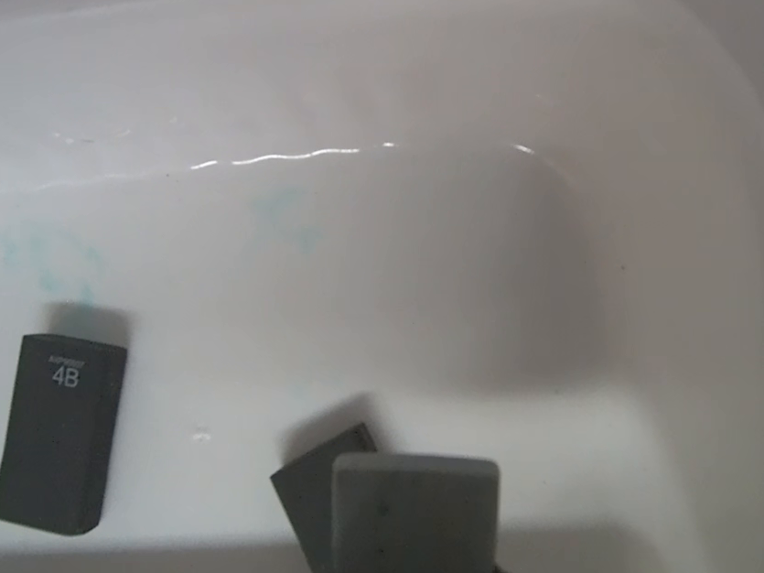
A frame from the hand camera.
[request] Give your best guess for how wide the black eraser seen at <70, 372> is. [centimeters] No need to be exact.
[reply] 3
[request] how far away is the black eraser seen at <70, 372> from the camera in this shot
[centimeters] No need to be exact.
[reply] 16
